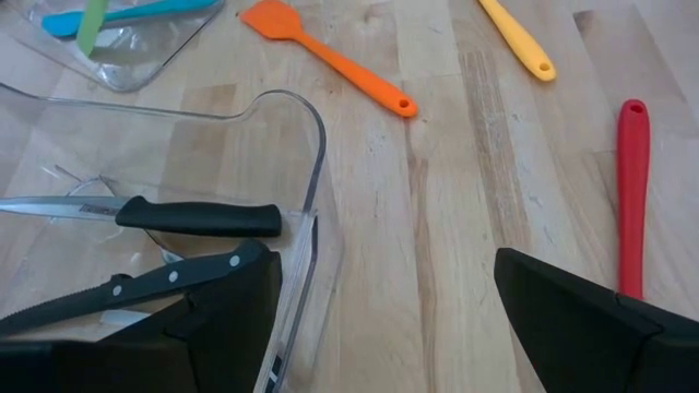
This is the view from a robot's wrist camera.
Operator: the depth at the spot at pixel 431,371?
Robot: It's about 18.0 centimetres away.
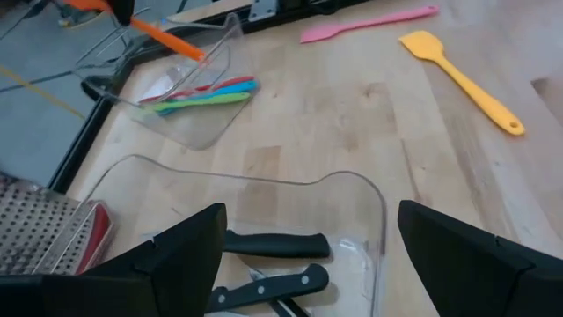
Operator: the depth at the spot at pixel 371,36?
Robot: It's about 41.9 centimetres away.
